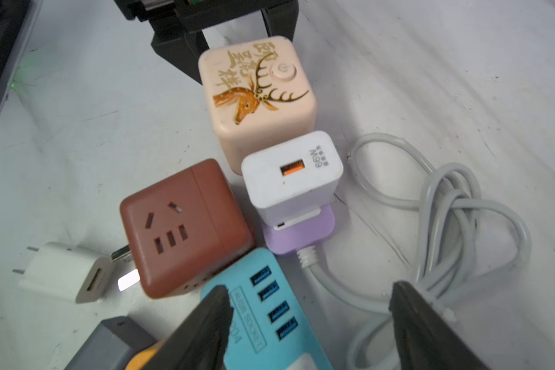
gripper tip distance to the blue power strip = 2.8 inches
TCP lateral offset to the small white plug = 5.9 inches to the left
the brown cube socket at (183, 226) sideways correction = 2.8 inches to the left
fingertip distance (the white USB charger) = 2.4 inches
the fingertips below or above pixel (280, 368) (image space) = above
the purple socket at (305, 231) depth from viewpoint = 6.7 inches
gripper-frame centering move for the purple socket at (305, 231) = 0.2 inches to the left, then 1.2 inches down
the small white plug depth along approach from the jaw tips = 1.7 inches
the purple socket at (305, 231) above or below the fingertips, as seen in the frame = above
